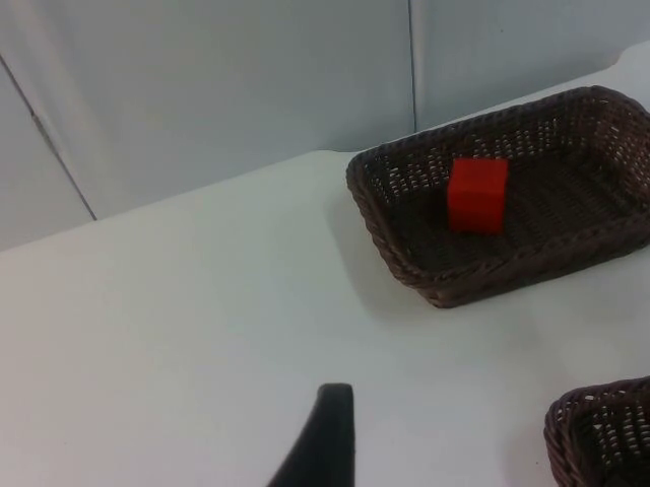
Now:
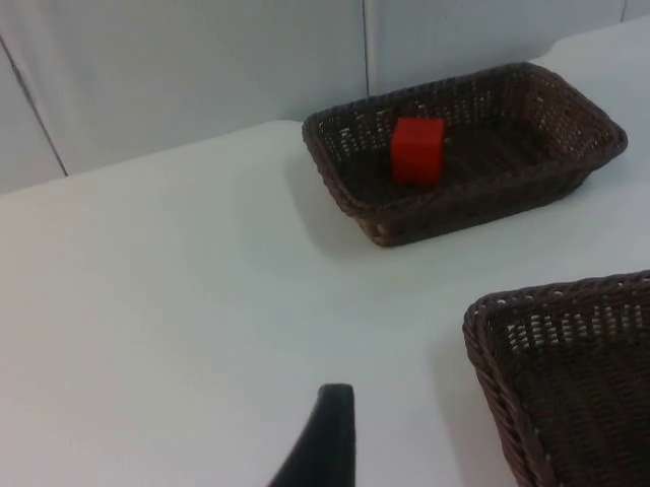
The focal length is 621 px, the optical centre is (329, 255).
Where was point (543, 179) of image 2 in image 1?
[627, 234]
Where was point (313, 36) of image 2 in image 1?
[355, 61]
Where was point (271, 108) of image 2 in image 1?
[310, 138]
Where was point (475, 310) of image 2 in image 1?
[559, 410]
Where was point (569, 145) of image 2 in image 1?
[649, 184]
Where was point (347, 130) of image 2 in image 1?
[396, 170]
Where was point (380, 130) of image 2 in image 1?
[432, 168]
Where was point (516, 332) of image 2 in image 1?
[604, 431]
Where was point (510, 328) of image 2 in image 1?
[598, 427]
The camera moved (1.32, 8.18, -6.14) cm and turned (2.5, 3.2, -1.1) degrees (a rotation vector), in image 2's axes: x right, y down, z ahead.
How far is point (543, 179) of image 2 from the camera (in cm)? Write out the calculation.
In image 1: (627, 234)
Lens distortion: small
Without the rotation = (627, 234) rotated by (-2.5, -3.2, 1.1) degrees = (585, 267)
Disparity in y = 267 - 179 = 88 px
Pixels from centre = 267 - 255 = 12 px
Depth = (focal length × move down - pixels from centre × move ahead) / disparity = (621 × 8.18 - 12 × (-6.14)) / 88 = (5079.78 - (-73.68)) / 88 = 5153.46 / 88 = 58.6 cm
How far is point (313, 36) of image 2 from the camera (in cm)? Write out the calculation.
In image 1: (355, 61)
Lens distortion: small
Without the rotation = (355, 61) rotated by (-2.5, -3.2, 1.1) degrees = (324, 91)
Disparity in y = 91 - 36 = 55 px
Pixels from centre = 91 - 255 = -164 px
Depth = (focal length × move down - pixels from centre × move ahead) / disparity = (621 × 8.18 - (-164) × (-6.14)) / 55 = (5079.78 - 1006.96) / 55 = 4072.82 / 55 = 74.1 cm
